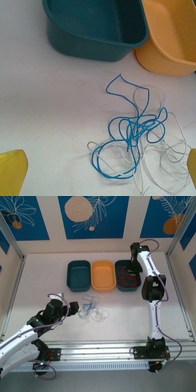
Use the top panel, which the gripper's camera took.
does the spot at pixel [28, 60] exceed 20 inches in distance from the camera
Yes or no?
no
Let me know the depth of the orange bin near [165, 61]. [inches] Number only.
10.6
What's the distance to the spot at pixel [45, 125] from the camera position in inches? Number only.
8.3
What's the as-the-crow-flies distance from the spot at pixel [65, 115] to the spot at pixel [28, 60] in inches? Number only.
3.8
